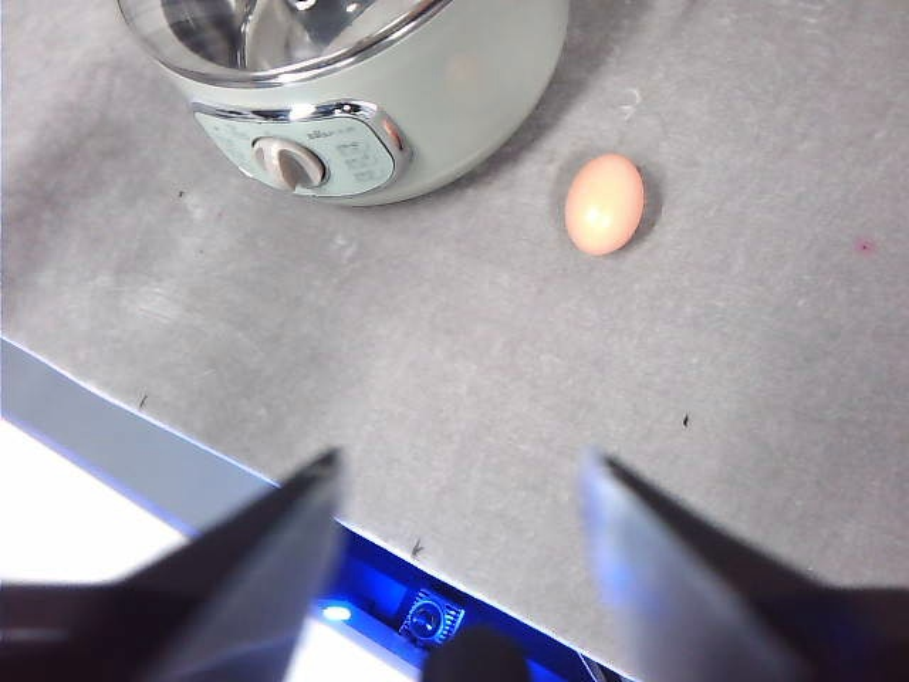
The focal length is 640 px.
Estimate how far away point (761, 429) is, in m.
0.330
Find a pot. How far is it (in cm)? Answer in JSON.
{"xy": [455, 100], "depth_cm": 34.1}
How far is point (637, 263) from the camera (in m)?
0.375
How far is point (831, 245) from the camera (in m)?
0.348
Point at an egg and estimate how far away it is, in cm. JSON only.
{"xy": [604, 203], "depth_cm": 35.0}
